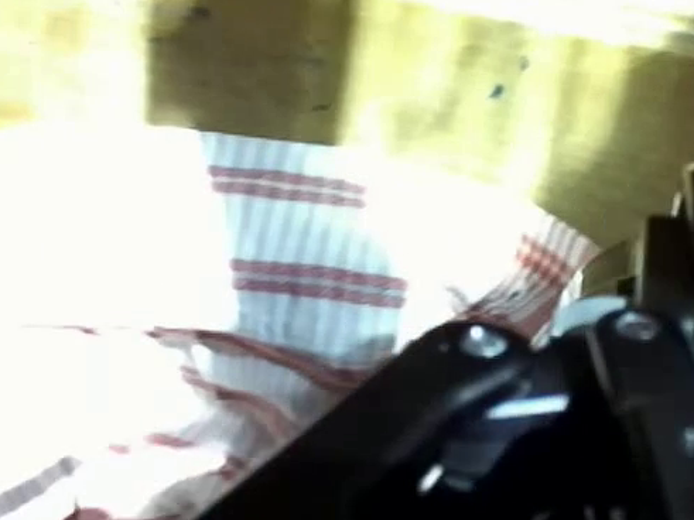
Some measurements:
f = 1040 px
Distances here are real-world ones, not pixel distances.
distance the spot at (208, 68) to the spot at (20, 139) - 6 cm.
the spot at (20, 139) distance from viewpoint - 33 cm.
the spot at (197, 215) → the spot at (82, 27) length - 6 cm.
